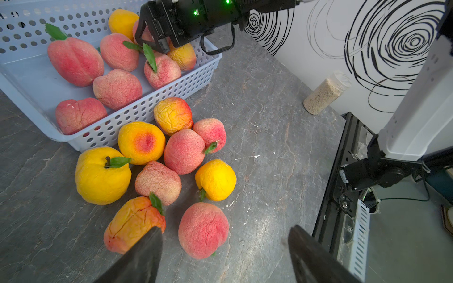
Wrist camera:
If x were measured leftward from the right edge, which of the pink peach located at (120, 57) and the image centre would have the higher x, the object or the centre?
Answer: the object
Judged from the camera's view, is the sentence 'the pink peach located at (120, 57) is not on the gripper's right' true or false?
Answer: true
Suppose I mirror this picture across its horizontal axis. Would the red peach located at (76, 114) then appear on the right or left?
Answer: left
